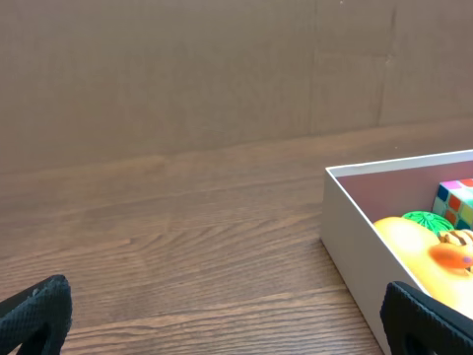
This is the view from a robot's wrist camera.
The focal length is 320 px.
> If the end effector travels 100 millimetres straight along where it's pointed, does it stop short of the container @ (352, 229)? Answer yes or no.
yes
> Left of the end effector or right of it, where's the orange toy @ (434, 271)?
right
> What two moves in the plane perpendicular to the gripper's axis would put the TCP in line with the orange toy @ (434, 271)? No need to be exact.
6 inches right / 4 inches down
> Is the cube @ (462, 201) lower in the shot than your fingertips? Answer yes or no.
no
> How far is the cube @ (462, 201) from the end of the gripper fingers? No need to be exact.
~13 inches
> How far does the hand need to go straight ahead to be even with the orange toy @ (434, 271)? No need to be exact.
~4 inches
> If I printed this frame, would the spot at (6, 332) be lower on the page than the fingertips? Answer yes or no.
yes
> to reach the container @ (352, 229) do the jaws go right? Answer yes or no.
yes
